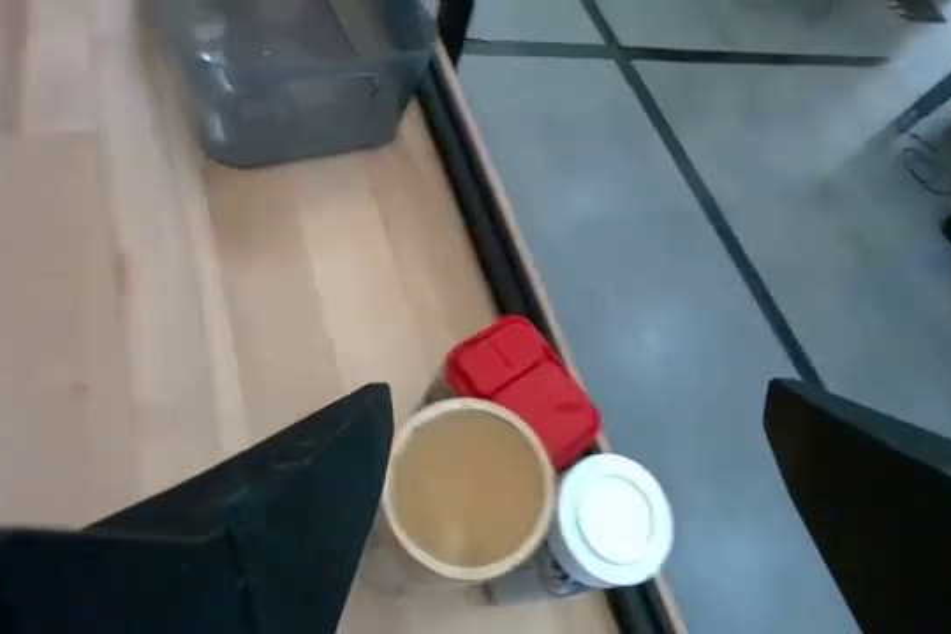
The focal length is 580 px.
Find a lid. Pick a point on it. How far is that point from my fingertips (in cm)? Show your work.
Where the fingertips would meet: pixel (577, 416), depth ≈ 10.9 cm
Lid: pixel (611, 543), depth ≈ 19.7 cm
Forward = object depth − fingertip depth = 19.7 − 10.9 = 8.8 cm
Right of the fingertips ≈ 2.1 cm
Down from the fingertips ≈ 5.9 cm
Distance = √(forward² + right² + down²) = √(8.8² + 2.1² + 5.9²) = 10.8 cm
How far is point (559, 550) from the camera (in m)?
0.199
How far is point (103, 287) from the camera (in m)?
0.281
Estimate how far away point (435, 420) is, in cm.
19.4
